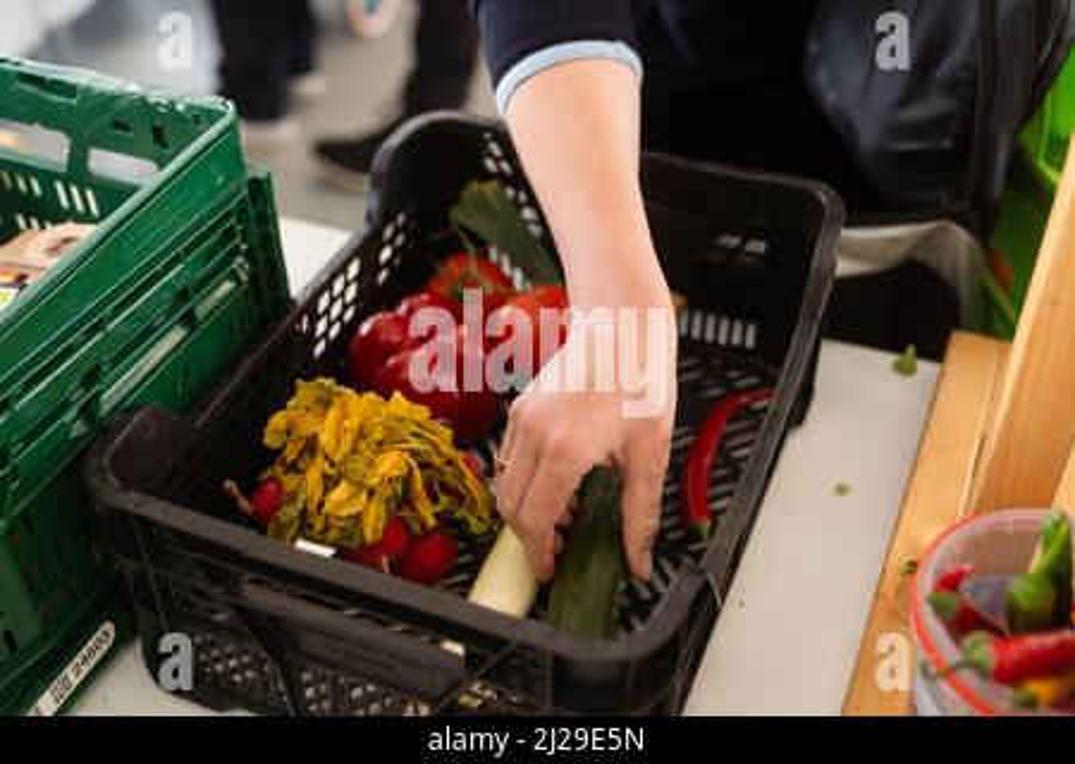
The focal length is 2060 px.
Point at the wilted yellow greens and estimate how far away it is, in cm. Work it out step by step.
Location: (366, 469)
Opposite edges: (266, 445), (488, 495)
Apparent size = √((488 - 266)² + (495 - 445)²) = 228 px
Actual size ≈ 15.4 cm
Depth = focal length · actual size / apparent size = 2060 · 15.4 / 228 = 139.1 cm
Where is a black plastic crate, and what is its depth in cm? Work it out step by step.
Location: (404, 624)
Opposite edges: (146, 645), (834, 259)
Apparent size = √((834 - 146)² + (645 - 259)²) = 789 px
Actual size ≈ 51.7 cm
Depth = focal length · actual size / apparent size = 2060 · 51.7 / 789 = 135.0 cm
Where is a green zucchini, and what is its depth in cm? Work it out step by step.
Location: (591, 564)
Opposite edges: (581, 636), (605, 471)
Apparent size = √((605 - 581)² + (636 - 471)²) = 167 px
Actual size ≈ 11.1 cm
Depth = focal length · actual size / apparent size = 2060 · 11.1 / 167 = 136.9 cm
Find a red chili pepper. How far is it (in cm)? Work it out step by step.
Location: (708, 457)
Opposite edges: (686, 526), (736, 392)
Apparent size = √((736 - 686)² + (526 - 392)²) = 143 px
Actual size ≈ 10.4 cm
Depth = focal length · actual size / apparent size = 2060 · 10.4 / 143 = 149.8 cm
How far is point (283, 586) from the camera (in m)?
1.274
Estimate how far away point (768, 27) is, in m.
1.716
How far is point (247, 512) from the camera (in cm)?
141.3
